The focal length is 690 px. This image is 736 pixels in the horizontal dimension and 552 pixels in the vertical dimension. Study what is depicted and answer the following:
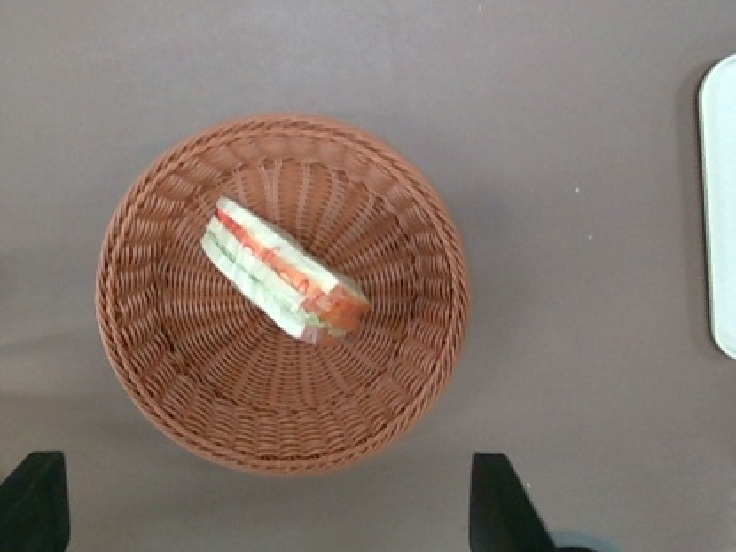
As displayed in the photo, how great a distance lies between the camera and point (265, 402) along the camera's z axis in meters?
0.60

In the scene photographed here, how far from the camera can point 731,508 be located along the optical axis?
674mm

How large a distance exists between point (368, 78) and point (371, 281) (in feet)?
0.55

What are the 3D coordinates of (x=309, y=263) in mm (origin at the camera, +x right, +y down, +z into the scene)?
(-41, -9, 477)

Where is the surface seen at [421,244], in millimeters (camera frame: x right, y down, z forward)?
(42, -26, 558)

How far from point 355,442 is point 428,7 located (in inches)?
14.09

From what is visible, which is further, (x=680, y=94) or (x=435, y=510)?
(x=435, y=510)

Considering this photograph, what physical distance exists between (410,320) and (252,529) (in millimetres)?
251

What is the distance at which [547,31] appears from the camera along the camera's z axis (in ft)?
1.83

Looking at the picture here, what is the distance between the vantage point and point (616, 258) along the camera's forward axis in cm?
60.8

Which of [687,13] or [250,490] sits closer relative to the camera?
[687,13]

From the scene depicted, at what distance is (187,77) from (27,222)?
183 mm

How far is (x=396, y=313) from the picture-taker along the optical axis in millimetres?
589

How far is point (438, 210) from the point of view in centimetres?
52.9

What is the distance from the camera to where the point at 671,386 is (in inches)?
25.20

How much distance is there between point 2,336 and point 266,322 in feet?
0.77

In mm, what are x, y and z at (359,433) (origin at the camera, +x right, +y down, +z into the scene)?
(-8, 130, 579)

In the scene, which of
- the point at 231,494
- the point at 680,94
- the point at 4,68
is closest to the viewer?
the point at 4,68

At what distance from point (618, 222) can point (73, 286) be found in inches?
18.51

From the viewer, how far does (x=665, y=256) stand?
0.61 metres

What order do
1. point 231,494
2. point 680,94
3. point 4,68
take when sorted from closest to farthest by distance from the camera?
point 4,68, point 680,94, point 231,494

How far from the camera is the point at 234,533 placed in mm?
644
